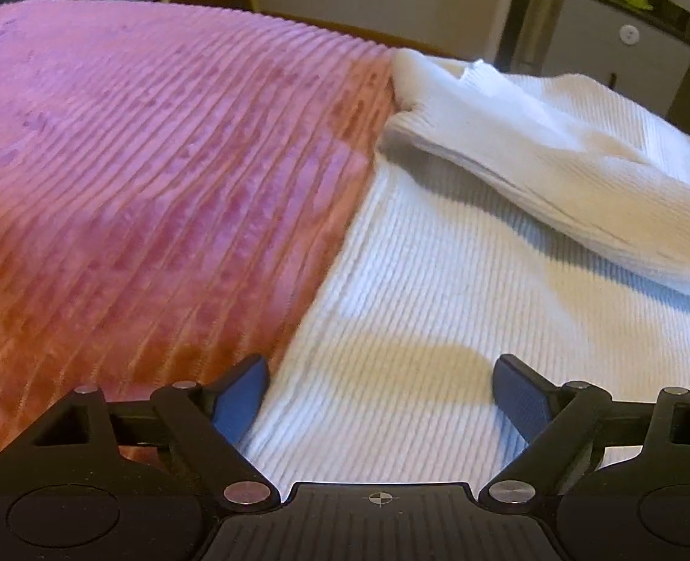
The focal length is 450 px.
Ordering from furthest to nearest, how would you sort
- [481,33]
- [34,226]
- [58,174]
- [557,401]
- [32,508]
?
1. [481,33]
2. [58,174]
3. [34,226]
4. [557,401]
5. [32,508]

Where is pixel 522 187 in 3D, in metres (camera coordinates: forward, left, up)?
(0.205, -0.086, 0.045)

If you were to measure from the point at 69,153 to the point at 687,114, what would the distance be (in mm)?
1823

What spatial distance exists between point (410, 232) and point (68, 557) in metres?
0.179

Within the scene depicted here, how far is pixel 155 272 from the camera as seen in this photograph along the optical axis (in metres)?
0.178

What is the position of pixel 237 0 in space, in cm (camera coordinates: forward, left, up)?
(153.5, 45.9, 112.0)

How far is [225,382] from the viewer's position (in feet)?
0.400

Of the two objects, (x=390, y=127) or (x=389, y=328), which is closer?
(x=389, y=328)

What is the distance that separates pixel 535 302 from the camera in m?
0.187

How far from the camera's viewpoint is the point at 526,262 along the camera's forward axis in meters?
0.202

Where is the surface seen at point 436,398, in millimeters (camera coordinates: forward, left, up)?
(151, -31, -41)

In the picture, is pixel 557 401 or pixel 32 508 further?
pixel 557 401

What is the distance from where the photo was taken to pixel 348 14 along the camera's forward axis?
1.549m

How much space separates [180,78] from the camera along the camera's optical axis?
0.284 meters

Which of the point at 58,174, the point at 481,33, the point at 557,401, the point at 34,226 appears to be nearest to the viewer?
the point at 557,401

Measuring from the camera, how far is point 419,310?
6.86 inches

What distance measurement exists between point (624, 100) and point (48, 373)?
1.417 feet

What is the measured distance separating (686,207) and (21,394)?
0.319 metres

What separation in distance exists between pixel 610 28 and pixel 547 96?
0.892 meters

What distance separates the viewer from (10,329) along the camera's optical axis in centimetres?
15.0

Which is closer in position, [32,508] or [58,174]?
[32,508]

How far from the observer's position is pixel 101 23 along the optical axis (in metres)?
0.369

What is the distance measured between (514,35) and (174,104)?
124.0 centimetres
